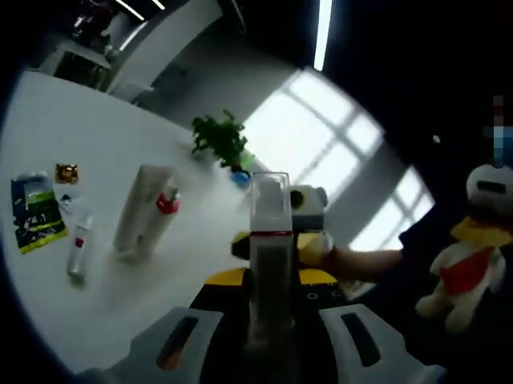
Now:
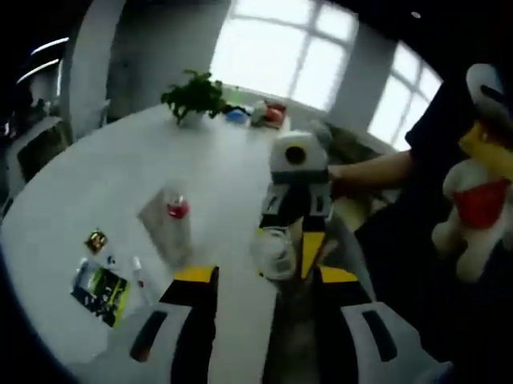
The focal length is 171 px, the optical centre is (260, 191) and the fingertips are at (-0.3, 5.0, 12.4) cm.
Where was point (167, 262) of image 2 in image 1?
[119, 249]
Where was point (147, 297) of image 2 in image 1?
[77, 259]
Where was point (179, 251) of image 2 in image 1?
[136, 248]
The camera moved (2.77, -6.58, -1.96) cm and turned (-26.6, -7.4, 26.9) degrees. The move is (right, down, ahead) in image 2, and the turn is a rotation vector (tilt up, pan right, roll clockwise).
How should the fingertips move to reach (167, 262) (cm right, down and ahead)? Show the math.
Match in image 1: (119, 249)
Lens distortion: too large to triangulate
Depth by eye ≈ 26.8 cm
Right of the camera ≈ -17.5 cm
Down from the camera ≈ 13.4 cm
Offset = (right, down, depth) − fingertips = (-17.5, 13.4, 26.8) − (-0.3, 5.0, 12.4) = (-17.2, 8.4, 14.4) cm
Between the fingers? no
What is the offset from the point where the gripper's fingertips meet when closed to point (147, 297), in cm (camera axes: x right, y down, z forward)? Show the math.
Match in image 1: (77, 259)
Lens distortion: too large to triangulate
Depth by eye ≈ 21.4 cm
Right of the camera ≈ -20.5 cm
Down from the camera ≈ 19.3 cm
Offset = (right, down, depth) − fingertips = (-20.5, 19.3, 21.4) − (-0.3, 5.0, 12.4) = (-20.2, 14.3, 9.0) cm
Between the fingers? no
